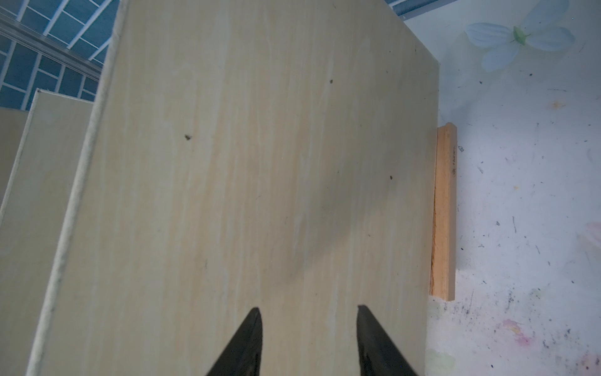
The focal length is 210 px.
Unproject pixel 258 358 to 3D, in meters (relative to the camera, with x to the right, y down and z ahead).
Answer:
(-0.018, 0.063, 0.086)

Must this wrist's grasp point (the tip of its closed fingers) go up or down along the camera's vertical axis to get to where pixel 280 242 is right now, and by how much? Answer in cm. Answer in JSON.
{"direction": "up", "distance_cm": 2.2}

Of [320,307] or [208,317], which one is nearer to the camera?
[208,317]

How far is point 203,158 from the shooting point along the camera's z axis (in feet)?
0.366

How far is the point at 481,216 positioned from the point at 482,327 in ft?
0.410

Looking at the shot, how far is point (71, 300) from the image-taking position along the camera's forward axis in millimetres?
84

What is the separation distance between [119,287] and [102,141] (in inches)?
2.34

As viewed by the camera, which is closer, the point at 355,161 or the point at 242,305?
the point at 242,305

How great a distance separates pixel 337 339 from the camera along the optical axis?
16.3 cm

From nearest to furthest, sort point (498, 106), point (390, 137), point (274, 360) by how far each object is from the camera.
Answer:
point (274, 360)
point (390, 137)
point (498, 106)

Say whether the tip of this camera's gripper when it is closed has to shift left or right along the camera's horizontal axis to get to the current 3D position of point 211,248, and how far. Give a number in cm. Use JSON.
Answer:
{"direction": "left", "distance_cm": 4.9}

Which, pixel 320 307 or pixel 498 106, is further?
pixel 498 106

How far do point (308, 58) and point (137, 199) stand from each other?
133 millimetres

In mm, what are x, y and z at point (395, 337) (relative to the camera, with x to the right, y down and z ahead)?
(91, 130, 206)

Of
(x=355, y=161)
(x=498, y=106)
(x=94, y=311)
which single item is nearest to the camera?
(x=94, y=311)

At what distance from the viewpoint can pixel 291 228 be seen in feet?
0.465

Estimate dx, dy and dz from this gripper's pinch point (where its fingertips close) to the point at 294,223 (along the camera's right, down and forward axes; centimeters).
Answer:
(-0.6, -3.2, 4.8)

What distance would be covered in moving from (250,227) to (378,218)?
0.122 m

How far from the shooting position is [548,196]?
24.5 cm

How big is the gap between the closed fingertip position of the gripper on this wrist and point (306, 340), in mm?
68

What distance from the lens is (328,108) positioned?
16.2 cm

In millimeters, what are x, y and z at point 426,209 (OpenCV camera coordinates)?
(144, 17, 245)

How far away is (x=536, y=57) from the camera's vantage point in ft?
0.900

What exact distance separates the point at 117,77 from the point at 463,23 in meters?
0.452

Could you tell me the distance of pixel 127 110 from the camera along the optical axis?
0.094 metres

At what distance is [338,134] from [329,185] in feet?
0.129

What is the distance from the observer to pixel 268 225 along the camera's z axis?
132mm
